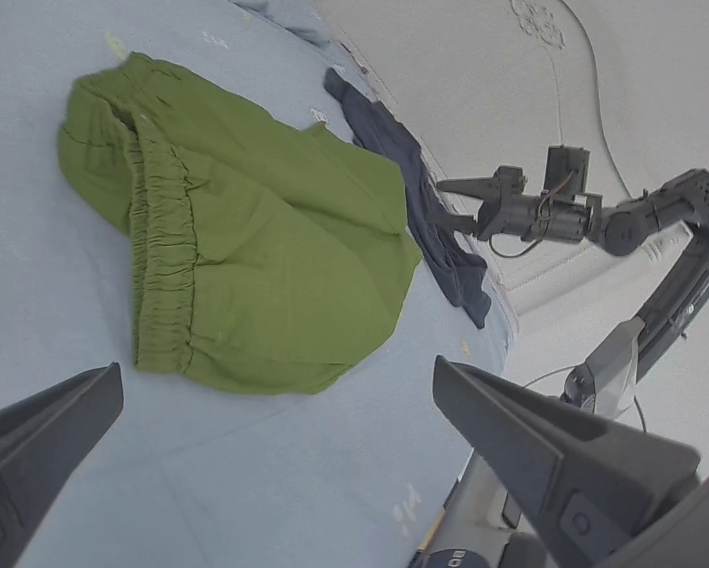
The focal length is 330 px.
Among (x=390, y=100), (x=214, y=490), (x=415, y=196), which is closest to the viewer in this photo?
(x=214, y=490)

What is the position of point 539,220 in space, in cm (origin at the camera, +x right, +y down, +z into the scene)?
(22.7, -6.7, 38.9)

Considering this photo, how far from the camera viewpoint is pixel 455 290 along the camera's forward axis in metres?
0.628

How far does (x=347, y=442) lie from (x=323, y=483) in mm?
46

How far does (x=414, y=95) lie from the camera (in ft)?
3.242

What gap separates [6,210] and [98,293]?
0.252ft

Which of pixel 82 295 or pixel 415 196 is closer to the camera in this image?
pixel 82 295

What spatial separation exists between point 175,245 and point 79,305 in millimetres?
69

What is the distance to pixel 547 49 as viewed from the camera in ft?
2.489

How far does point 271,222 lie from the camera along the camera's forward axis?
0.211m

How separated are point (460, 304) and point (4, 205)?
676 millimetres

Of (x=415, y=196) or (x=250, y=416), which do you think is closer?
(x=250, y=416)

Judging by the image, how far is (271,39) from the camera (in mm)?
553

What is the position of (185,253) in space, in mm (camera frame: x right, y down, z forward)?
(-93, -14, 170)

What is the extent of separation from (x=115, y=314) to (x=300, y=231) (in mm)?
135

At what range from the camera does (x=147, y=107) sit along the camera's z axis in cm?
20.6

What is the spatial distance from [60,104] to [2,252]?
13.5cm

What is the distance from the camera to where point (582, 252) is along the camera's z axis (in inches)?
32.89

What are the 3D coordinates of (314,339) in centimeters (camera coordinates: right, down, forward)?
(-2.7, 4.0, 24.3)

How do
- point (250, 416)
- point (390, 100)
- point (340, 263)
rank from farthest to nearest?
point (390, 100) > point (340, 263) > point (250, 416)

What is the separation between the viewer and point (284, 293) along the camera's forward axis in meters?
0.217

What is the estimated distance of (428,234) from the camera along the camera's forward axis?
64.9cm

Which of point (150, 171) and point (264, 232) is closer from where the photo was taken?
point (150, 171)
